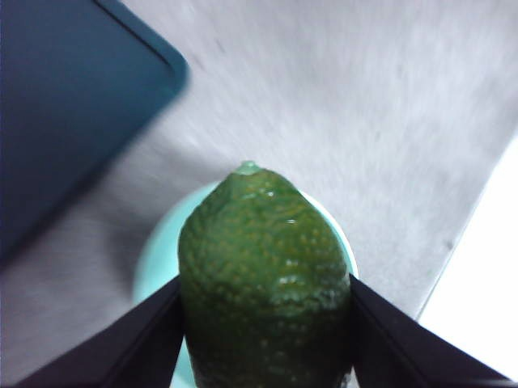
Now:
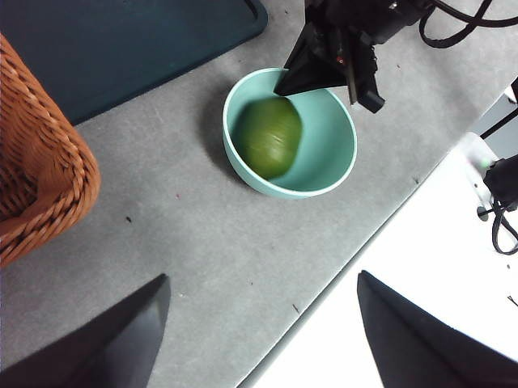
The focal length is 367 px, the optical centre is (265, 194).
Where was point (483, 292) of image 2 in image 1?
out of view
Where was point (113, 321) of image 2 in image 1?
on the gripper
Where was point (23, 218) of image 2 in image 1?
out of view
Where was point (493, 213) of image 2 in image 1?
out of view
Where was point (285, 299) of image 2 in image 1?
out of view
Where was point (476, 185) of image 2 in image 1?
out of view
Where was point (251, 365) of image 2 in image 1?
out of view
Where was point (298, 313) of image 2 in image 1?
out of view
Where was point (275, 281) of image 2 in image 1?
out of view
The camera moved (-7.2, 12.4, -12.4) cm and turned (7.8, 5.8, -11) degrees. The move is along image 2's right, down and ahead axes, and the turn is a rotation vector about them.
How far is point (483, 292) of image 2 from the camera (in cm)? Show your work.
In image 1: out of view, so can't triangulate
Depth ≈ 42.0 cm
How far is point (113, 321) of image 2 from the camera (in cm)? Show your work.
In image 1: it moves with the camera, so can't triangulate
Depth ≈ 8.9 cm
